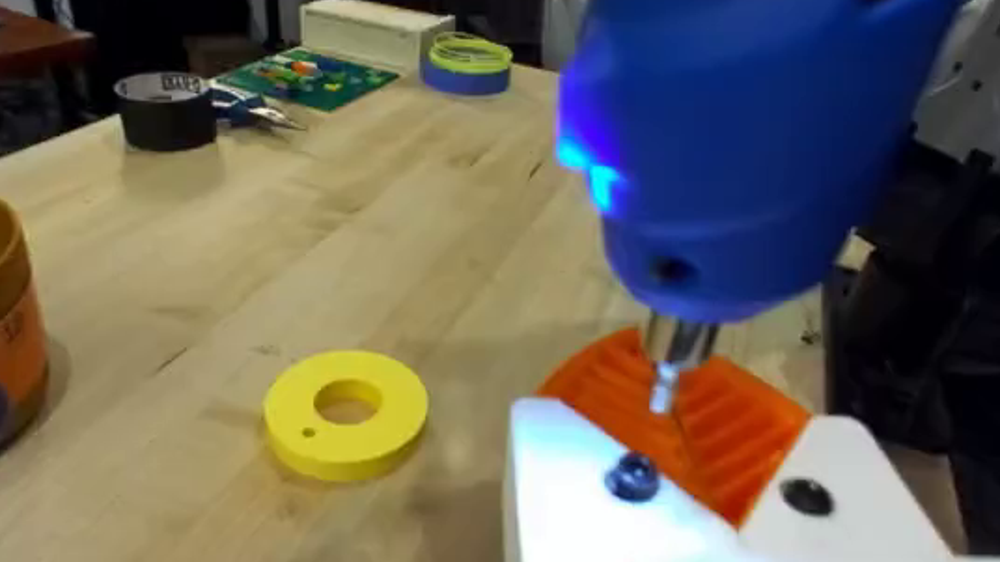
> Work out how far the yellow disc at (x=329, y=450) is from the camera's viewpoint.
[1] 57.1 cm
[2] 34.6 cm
2
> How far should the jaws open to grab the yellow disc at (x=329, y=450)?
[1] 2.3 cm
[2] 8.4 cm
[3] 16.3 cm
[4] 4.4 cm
2
